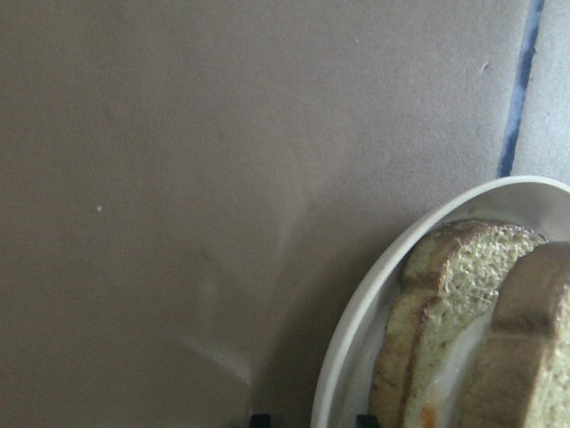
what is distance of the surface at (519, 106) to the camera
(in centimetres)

20.8 centimetres

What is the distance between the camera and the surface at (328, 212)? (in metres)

0.164 metres

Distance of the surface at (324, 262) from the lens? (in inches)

6.5 inches

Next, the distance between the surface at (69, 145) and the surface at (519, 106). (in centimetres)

20.4 centimetres

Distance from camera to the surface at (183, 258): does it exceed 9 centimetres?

Yes

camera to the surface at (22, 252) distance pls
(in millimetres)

118 millimetres

